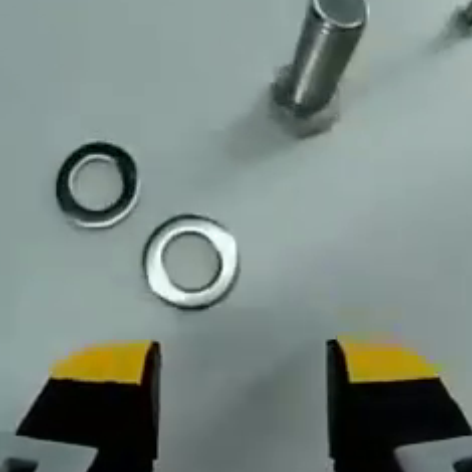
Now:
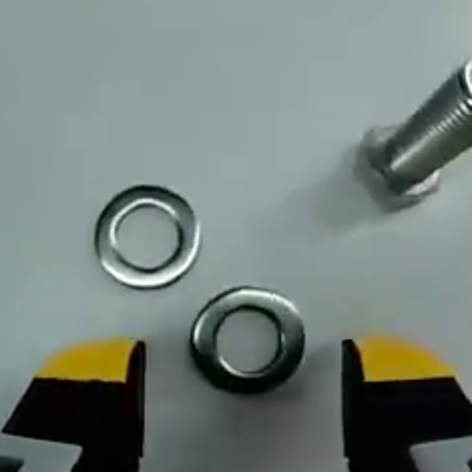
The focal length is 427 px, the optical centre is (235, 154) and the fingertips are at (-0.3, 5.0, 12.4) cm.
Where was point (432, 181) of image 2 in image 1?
[332, 108]
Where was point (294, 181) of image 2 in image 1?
[215, 122]
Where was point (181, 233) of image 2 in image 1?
[126, 179]
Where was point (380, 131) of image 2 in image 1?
[283, 69]
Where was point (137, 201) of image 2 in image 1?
[87, 157]
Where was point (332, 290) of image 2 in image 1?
[257, 211]
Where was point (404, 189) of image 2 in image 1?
[308, 117]
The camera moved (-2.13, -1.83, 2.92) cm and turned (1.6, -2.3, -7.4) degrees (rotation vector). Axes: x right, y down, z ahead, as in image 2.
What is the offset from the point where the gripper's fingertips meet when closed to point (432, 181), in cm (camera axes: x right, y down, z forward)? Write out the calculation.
Match in image 1: (332, 108)
Lens distortion: too large to triangulate
Estimated depth ≈ 14.1 cm
Right of the camera ≈ 7.0 cm
Down from the camera ≈ 1.0 cm
From the fingertips = (right, down, depth) - fingertips = (7.0, 1.0, 14.1) - (-0.3, 5.0, 12.4) = (7.3, -4.0, 1.7) cm
Between the fingers? no
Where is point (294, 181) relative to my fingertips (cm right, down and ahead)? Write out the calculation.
Match in image 1: (215, 122)
Lens distortion: small
With the camera's turn undone = (215, 122) rotated by (-1.6, 2.3, 7.4) degrees = (236, 133)
Disparity in x = 236 - 294 = -58 px
Pixels from centre = 236 - 235 = 1 px
Depth = (focal length · move right - pixels from centre · move ahead) / disparity = (427 · (-2.13) - 1 · 2.92) / (-58) = (-909.51 - 2.92) / (-58) = -912.43 / (-58) = 15.7 cm
Right of the camera = (x - centre x) · depth / focal length = (294 - 235) · 15.7 / 427 = 2.2 cm
Down from the camera = (y - centre y) · depth / focal length = (181 - 154) · 15.7 / 427 = 1.0 cm
From the fingertips = (right, down, depth) - fingertips = (2.2, 1.0, 15.7) - (-0.3, 5.0, 12.4) = (2.5, -4.0, 3.3) cm
Between the fingers? no
